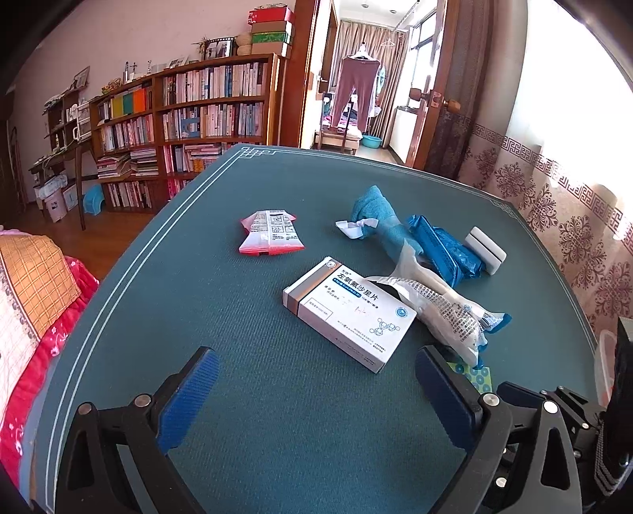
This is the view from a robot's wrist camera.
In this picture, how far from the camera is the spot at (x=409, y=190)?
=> Around 42.4 cm.
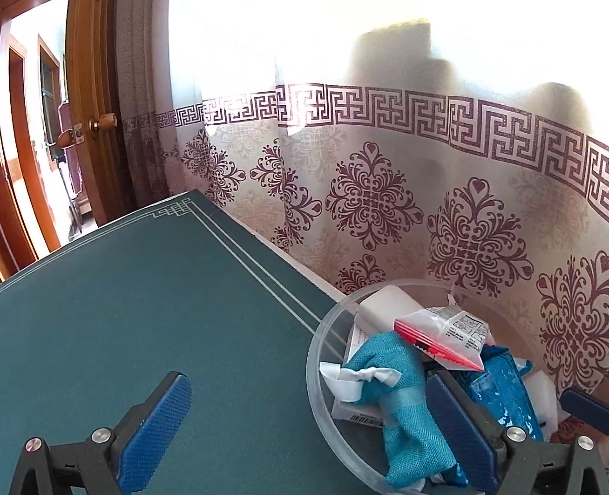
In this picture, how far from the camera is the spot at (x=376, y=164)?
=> Around 33.0 cm.
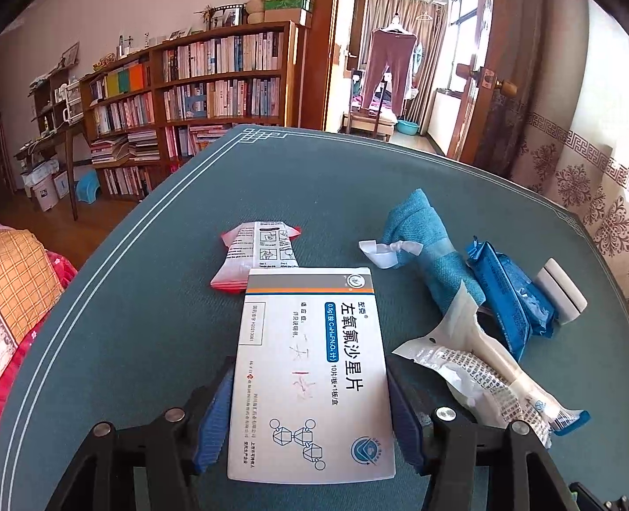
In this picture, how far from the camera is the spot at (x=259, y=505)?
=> Around 8.9 cm.
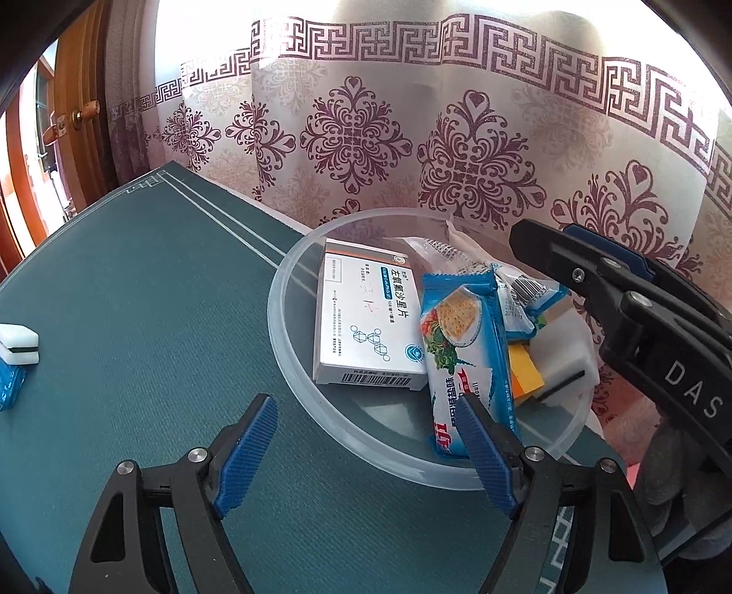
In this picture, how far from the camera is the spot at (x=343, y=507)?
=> Around 11.5 cm.
